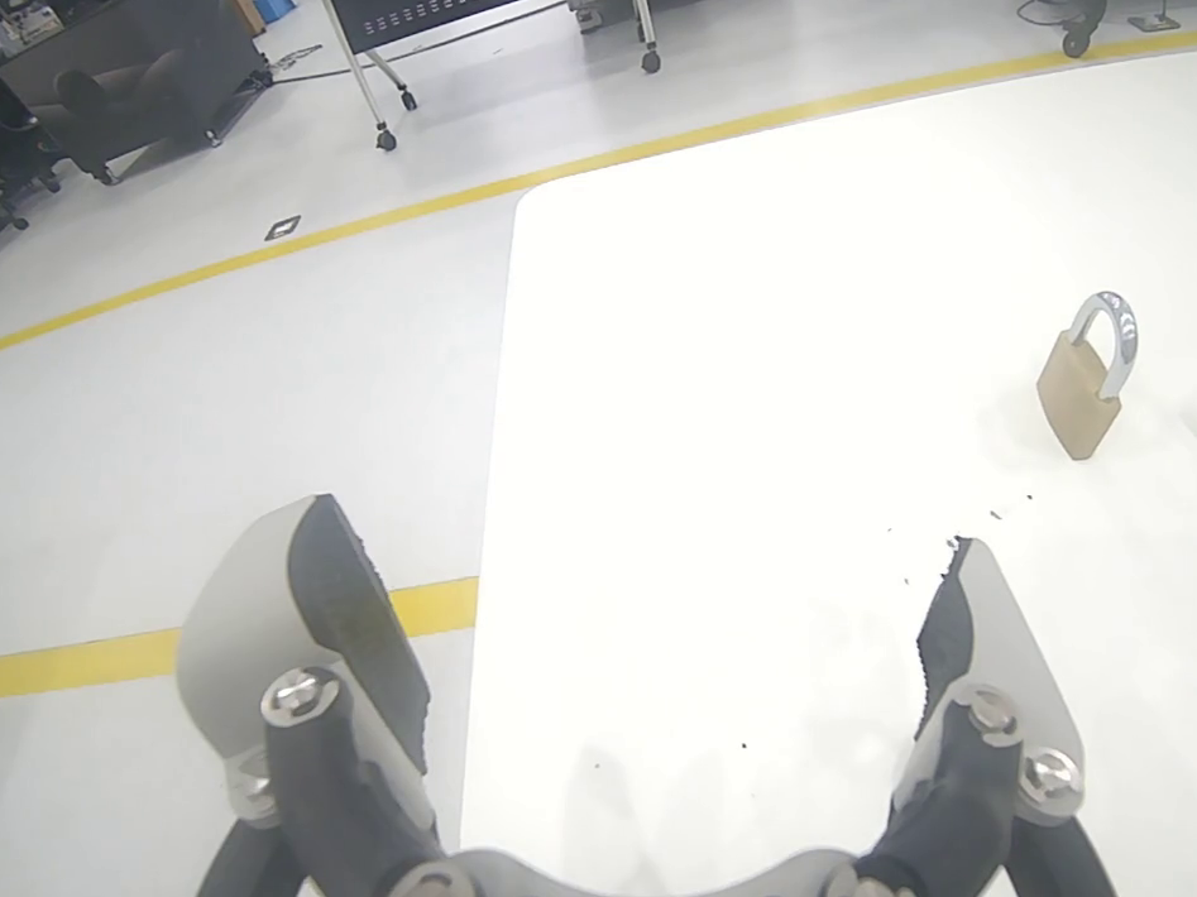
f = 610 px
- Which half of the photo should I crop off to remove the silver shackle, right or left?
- Right
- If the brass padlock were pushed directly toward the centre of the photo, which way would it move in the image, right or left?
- Left
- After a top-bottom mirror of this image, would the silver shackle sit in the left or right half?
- Right
